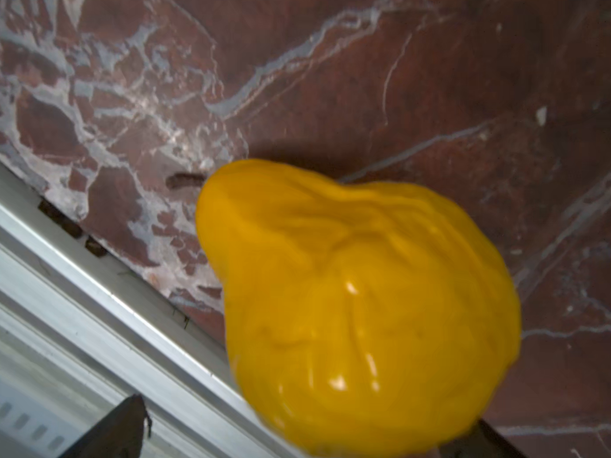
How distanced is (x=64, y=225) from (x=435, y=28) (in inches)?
5.96

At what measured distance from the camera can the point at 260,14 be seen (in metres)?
0.091

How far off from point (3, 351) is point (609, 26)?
267 millimetres

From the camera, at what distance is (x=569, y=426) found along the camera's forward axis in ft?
0.489

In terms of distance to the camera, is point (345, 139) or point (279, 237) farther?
point (345, 139)

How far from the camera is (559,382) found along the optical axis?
0.457ft

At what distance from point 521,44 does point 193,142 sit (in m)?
0.106

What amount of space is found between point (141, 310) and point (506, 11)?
167 millimetres

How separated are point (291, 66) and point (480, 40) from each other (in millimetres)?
57

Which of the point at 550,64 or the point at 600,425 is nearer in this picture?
the point at 550,64

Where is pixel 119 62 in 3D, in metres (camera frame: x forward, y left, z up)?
(0.096, 0.061, 0.051)

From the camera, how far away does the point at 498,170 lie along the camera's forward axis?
106 millimetres

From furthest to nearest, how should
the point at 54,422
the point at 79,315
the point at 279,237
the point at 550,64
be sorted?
the point at 54,422 → the point at 79,315 → the point at 550,64 → the point at 279,237

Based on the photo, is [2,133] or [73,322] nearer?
[2,133]

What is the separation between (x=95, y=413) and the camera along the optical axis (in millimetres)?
152

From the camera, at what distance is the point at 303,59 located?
9.5cm

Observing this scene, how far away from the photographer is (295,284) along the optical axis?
0.211 ft

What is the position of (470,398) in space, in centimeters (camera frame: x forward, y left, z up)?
(6.2, -3.4, -3.3)

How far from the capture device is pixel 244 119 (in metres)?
0.101

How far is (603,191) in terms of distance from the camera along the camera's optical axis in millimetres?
109

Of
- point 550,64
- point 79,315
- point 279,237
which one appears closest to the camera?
point 279,237

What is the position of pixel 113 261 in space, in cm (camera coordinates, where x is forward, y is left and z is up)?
(12.9, 8.6, -1.4)

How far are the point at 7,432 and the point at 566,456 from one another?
1.009ft
